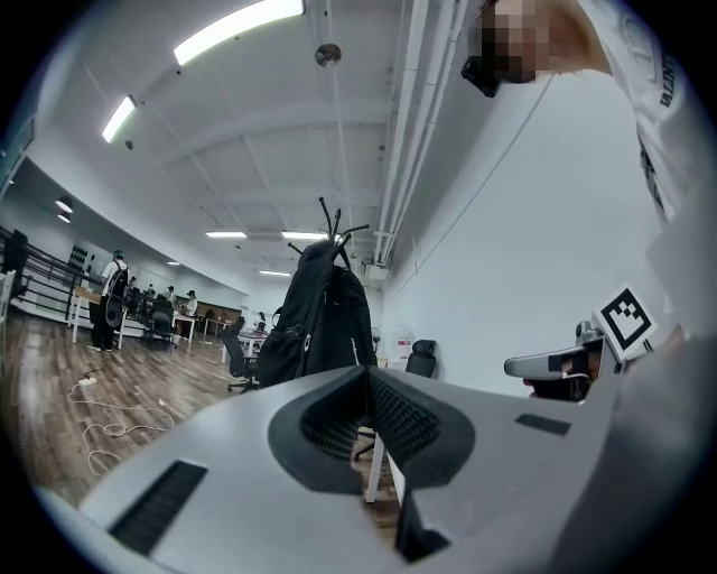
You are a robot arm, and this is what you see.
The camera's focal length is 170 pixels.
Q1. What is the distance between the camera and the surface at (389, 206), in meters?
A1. 2.085 meters

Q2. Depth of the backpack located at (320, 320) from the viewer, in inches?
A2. 18.1 inches

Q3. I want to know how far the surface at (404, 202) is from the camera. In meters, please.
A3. 1.911 meters

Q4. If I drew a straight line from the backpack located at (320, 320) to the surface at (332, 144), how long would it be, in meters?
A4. 2.838 meters

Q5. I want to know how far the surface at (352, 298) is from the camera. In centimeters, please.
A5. 57.8 centimeters

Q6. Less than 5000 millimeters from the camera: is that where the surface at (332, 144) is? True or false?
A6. true

